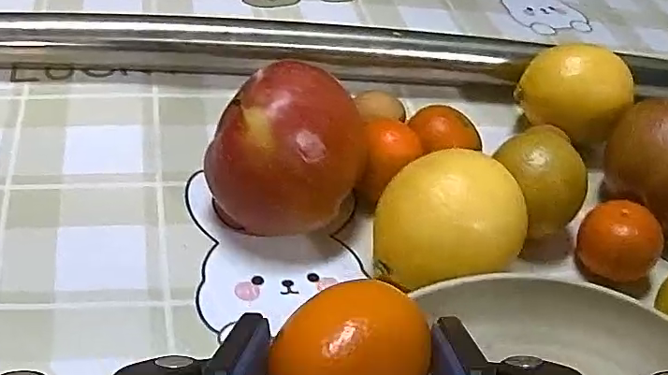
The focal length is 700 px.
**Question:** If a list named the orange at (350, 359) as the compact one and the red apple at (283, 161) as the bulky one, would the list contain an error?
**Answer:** no

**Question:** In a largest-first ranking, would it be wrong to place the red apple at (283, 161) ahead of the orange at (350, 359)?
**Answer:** no

